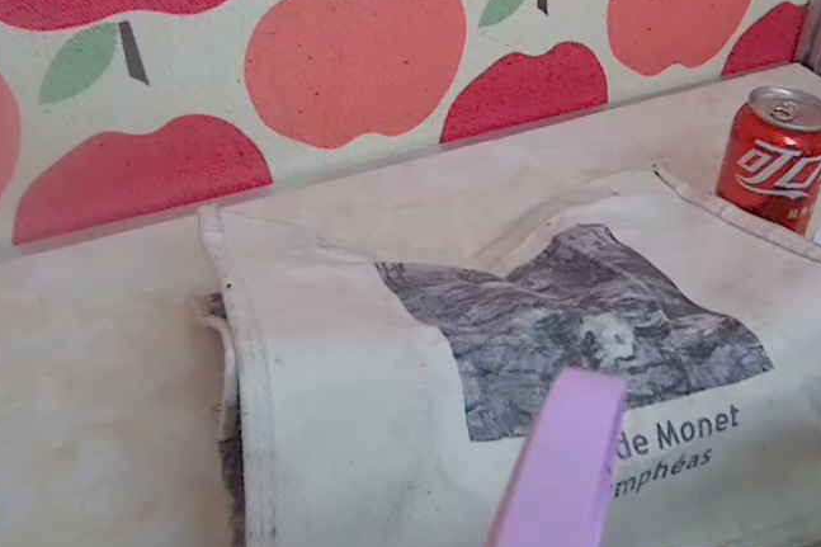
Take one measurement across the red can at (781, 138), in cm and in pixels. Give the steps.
Real span ≈ 8.2 cm
Endpoints: (758, 216), (797, 90)
Apparent span = sqrt((797 - 758)^2 + (216 - 90)^2) = 132 px
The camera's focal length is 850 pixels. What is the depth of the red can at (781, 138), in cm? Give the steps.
Distance from the camera = focal length * real span / apparent span = 850 * 8.2 / 132 = 52.8 cm
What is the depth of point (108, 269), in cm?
55.3
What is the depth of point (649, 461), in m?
0.390
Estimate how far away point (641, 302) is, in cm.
44.8
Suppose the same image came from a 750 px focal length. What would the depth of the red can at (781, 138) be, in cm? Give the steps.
Distance from the camera = focal length * real span / apparent span = 750 * 8.2 / 132 = 46.6 cm
